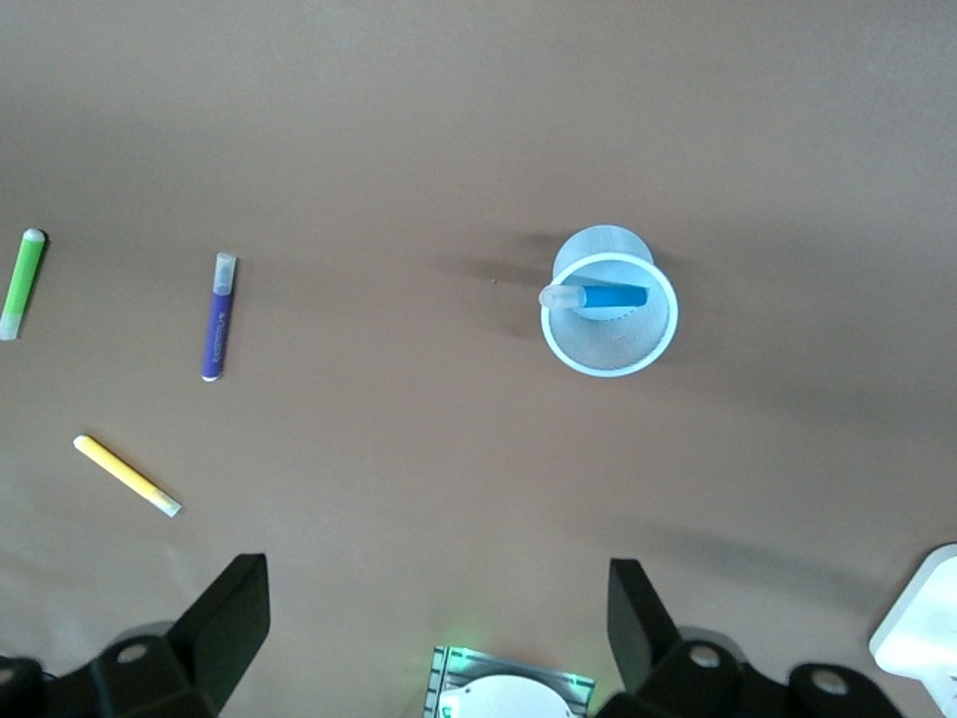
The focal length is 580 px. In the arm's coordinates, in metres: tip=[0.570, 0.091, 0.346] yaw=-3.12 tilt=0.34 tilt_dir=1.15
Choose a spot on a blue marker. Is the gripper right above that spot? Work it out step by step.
Blue marker: pixel (220, 305)
Spot straight below the gripper: (526, 263)
Error right in the picture ≈ -0.277 m
Error up in the picture ≈ -0.044 m
Picture right, in the arm's axes = (cos(yaw), sin(yaw)) = (cos(-3.12), sin(-3.12)) = (-1.000, -0.022)
Picture up, in the arm's axes = (-sin(yaw), cos(yaw)) = (0.022, -1.000)
Move = error right × picture right + error up × picture up = -0.277 × (-1.000, -0.022) + (-0.044) × (0.022, -1.000) = (0.276, 0.050) m
New position = tip + move = (0.570, 0.091) + (0.276, 0.050) = (0.846, 0.141) m
Length of the move = √(0.276² + 0.050²) = 0.280 m
Lined up (within 0.02 m)? 0.280 ≥ 0.02, so no
